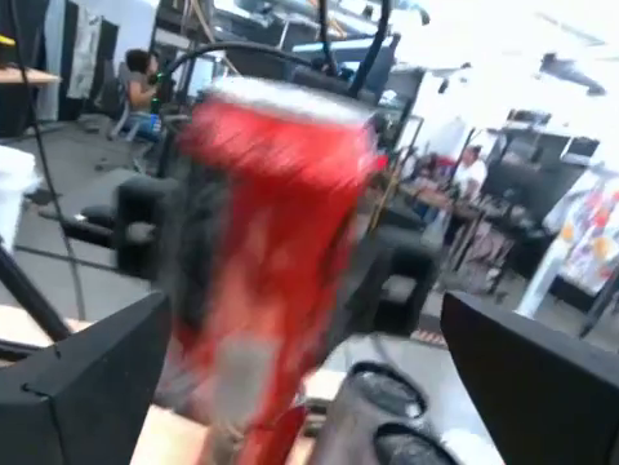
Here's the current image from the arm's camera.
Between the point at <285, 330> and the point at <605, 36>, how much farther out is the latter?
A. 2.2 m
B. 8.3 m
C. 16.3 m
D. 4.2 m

D

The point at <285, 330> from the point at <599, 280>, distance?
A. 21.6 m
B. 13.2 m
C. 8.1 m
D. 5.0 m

D

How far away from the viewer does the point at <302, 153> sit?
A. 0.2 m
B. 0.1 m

B

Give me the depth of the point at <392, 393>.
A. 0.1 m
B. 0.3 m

B

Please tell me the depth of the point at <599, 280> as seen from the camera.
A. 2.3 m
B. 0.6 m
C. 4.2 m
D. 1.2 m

C

